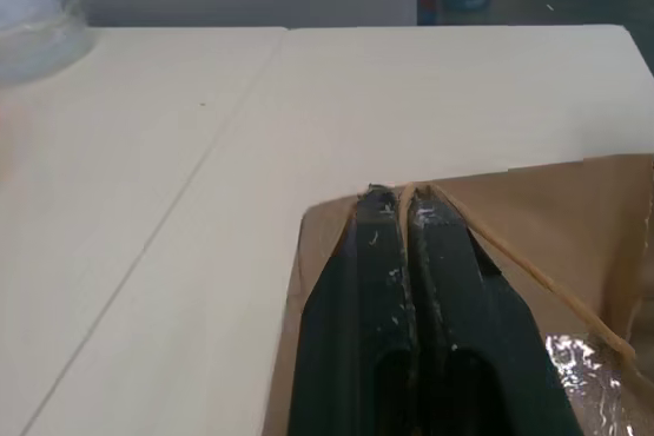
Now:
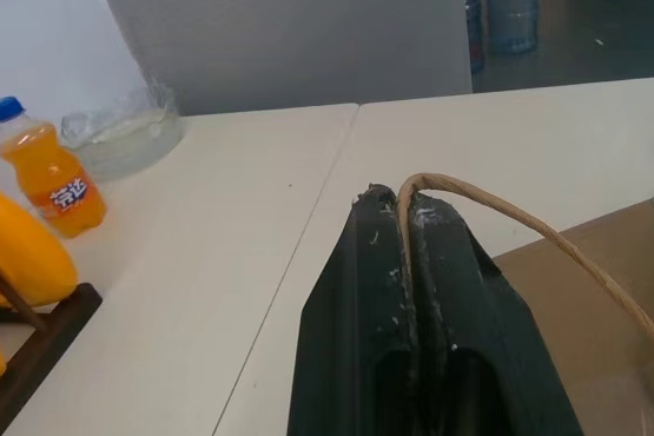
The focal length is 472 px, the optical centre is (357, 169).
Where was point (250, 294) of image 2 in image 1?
[141, 212]
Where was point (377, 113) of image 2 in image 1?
[307, 38]
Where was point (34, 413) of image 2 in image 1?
out of view
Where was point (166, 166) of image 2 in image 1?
[67, 77]
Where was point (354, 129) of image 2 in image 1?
[279, 52]
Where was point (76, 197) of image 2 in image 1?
out of view
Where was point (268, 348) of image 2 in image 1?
[151, 268]
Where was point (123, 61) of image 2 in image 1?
out of view
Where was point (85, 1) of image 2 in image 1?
out of view
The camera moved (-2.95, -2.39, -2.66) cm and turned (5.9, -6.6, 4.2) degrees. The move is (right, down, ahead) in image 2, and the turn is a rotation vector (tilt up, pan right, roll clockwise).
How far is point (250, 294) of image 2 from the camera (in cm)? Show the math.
Match in image 1: (141, 212)
Lens distortion: small
Corrected for the turn = (141, 212) rotated by (-5.9, 6.6, -4.2) degrees = (206, 272)
Parallax in x = 206 - 250 = -44 px
Pixels from centre = 206 - 357 = -151 px
Depth = (focal length * move right - pixels from centre * move ahead) / parallax = (472 * (-2.95) - (-151) * (-2.66)) / (-44) = (-1392.4 - 401.66) / (-44) = -1794.06 / (-44) = 40.8 cm
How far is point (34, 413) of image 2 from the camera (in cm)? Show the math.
Match in image 1: out of view, so can't triangulate
Depth ~ 34.8 cm
